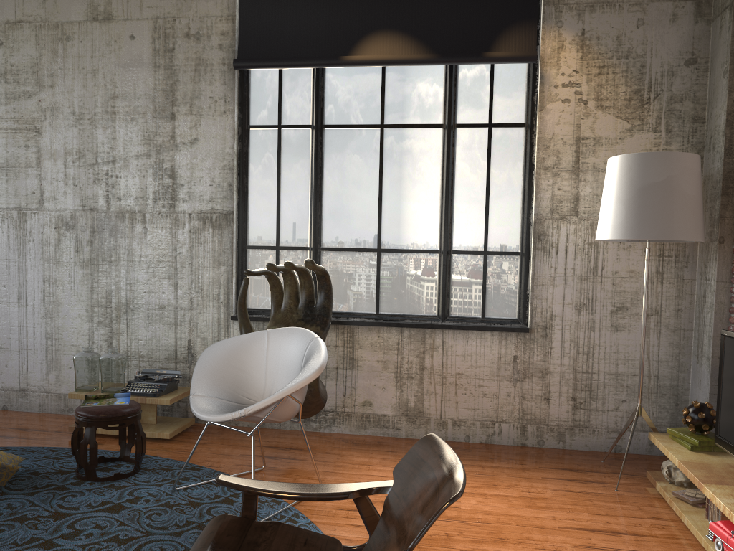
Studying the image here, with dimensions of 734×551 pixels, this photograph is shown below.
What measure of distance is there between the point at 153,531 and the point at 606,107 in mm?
4339

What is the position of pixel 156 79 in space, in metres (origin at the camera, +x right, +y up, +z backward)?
(-1.82, 1.87, -5.50)

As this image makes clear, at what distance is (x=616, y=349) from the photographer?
5.04 m

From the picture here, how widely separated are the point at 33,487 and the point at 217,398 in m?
1.31

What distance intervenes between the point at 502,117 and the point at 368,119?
3.62ft

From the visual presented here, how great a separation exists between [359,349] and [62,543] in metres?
2.70

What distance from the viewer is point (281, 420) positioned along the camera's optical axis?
391 cm

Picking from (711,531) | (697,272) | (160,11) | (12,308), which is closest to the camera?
(711,531)

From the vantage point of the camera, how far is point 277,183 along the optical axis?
549 centimetres

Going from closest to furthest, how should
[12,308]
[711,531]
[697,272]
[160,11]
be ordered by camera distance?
[711,531]
[697,272]
[160,11]
[12,308]

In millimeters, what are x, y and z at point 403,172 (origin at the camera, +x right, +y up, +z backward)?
(303, 1033, -5322)

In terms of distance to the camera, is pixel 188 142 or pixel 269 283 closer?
pixel 269 283

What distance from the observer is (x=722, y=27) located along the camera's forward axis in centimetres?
458

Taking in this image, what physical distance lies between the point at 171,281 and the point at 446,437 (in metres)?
2.73

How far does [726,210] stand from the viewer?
4.50m

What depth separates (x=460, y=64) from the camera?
5193 mm

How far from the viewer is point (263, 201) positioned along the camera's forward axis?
5.52 m

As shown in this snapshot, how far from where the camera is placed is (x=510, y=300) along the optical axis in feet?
17.2

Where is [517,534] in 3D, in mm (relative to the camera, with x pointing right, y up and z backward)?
(841, -1326, -3542)

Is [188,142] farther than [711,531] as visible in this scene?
Yes

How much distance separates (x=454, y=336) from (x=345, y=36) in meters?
2.62

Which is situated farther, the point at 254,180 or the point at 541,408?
the point at 254,180

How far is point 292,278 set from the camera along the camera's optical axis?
4.96 meters
